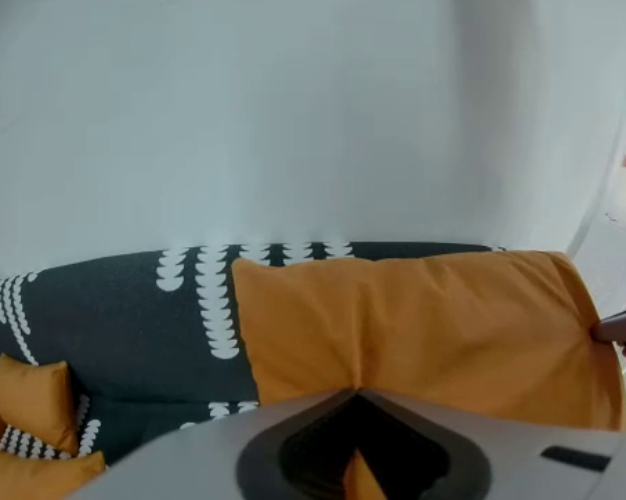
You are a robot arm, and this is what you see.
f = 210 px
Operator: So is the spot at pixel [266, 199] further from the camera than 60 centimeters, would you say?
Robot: no
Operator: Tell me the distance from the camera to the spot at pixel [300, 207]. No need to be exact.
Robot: 29 centimeters
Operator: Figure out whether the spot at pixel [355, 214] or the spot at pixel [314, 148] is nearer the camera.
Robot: the spot at pixel [314, 148]
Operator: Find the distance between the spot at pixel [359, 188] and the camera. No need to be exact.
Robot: 29 centimeters
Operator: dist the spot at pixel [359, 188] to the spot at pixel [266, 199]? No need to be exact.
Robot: 13 centimeters
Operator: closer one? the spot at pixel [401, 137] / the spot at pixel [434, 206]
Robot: the spot at pixel [401, 137]
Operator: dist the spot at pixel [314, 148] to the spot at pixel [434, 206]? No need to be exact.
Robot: 21 centimeters
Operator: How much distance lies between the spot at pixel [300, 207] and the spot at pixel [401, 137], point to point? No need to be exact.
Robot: 17 centimeters
